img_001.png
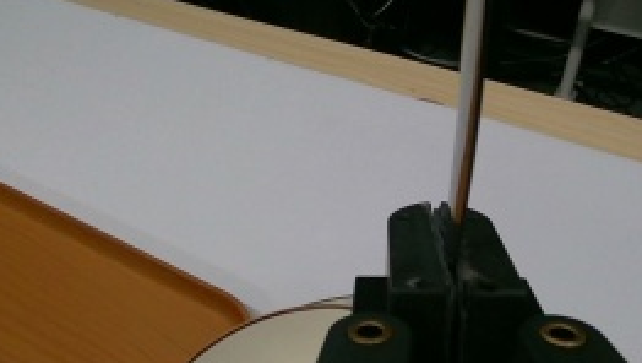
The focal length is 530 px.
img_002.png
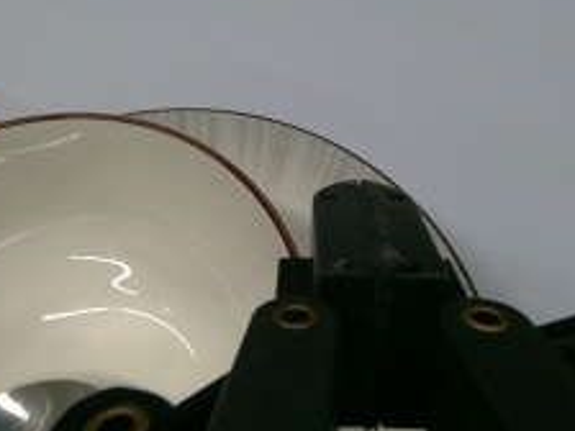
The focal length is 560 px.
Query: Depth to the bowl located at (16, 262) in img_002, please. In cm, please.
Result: That's 14.7 cm.
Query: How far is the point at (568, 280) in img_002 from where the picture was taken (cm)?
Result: I'd estimate 19.6 cm.
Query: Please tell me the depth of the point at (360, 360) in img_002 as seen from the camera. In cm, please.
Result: Roughly 8.1 cm.
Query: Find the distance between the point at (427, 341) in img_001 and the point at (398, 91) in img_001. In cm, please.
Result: Estimated: 41.6 cm.
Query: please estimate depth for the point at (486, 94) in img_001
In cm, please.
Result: I'd estimate 46.4 cm.
